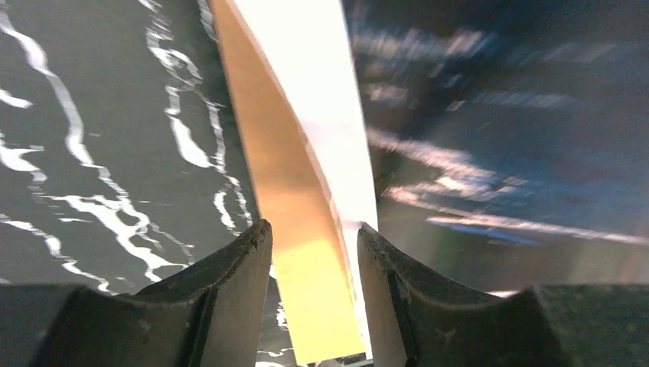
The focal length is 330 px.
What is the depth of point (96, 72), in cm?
11.9
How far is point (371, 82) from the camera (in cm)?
13.6
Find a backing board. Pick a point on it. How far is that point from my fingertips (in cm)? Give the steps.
Where the fingertips would meet: pixel (313, 226), depth ≈ 14.9 cm
Backing board: pixel (306, 290), depth ≈ 20.7 cm
Forward = object depth − fingertip depth = 20.7 − 14.9 = 5.8 cm
Right of the fingertips ≈ -0.5 cm
Down from the fingertips ≈ 4.7 cm
Total distance = √(forward² + right² + down²) = √(5.8² + (-0.5)² + 4.7²) = 7.5 cm
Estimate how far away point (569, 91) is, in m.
0.150
